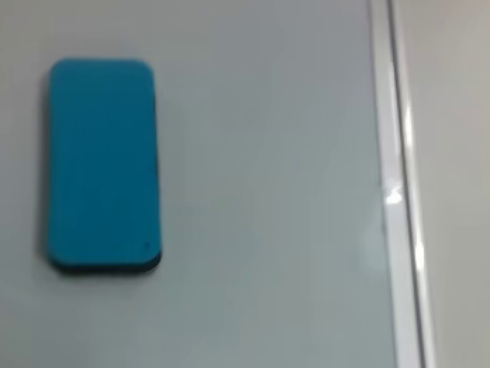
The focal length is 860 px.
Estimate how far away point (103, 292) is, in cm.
40.3
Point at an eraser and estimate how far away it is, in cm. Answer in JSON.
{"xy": [102, 164], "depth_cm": 40.4}
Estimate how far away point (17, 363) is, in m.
0.383
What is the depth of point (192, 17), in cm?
48.2
